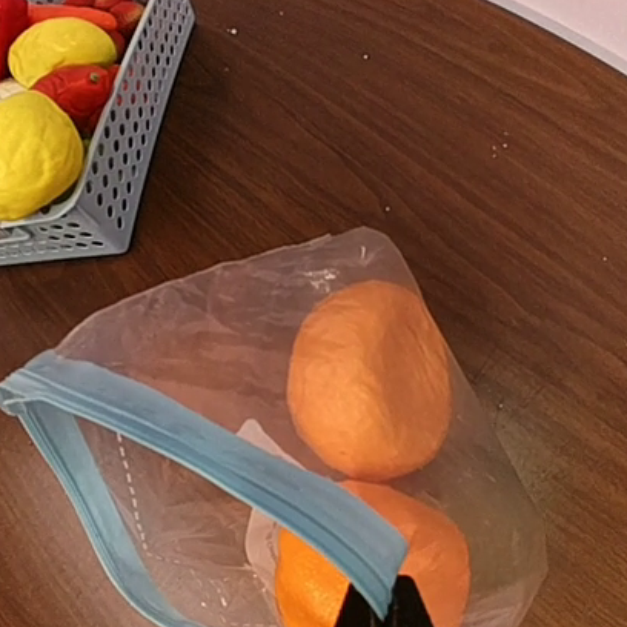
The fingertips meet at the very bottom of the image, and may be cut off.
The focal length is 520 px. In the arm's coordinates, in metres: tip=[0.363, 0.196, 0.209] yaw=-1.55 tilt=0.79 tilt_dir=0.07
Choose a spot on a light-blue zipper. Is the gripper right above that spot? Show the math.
Light-blue zipper: at (306, 512)
Where the gripper would land: (408, 545)
Offset right in the picture ≈ -0.013 m
Offset up in the picture ≈ 0.017 m
Picture right, in the arm's axes = (cos(yaw), sin(yaw)) = (cos(-1.55), sin(-1.55)) = (0.021, -1.000)
Picture up, in the arm's axes = (-sin(yaw), cos(yaw)) = (1.000, 0.021)
Move = offset right × picture right + offset up × picture up = -0.013 × (0.021, -1.000) + 0.017 × (1.000, 0.021) = (0.017, 0.013) m
Goal = tip + move = (0.363, 0.196) + (0.017, 0.013) = (0.380, 0.209) m
Distance to move = √(0.017² + 0.013²) = 0.021 m
Lined up (within 0.02 m)? 0.021 ≥ 0.02, so no
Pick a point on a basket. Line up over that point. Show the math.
Basket: at (88, 223)
Where the gripper would land: (408, 545)
Offset right in the picture ≈ -0.198 m
Offset up in the picture ≈ 0.188 m
Picture right, in the arm's axes = (cos(yaw), sin(yaw)) = (cos(-1.55), sin(-1.55)) = (0.021, -1.000)
Picture up, in the arm's axes = (-sin(yaw), cos(yaw)) = (1.000, 0.021)
Move = offset right × picture right + offset up × picture up = -0.198 × (0.021, -1.000) + 0.188 × (1.000, 0.021) = (0.184, 0.202) m
Goal = tip + move = (0.363, 0.196) + (0.184, 0.202) = (0.547, 0.398) m
Distance to move = √(0.184² + 0.202²) = 0.273 m
Lined up already (within 0.02 m)? 0.273 ≥ 0.02, so no
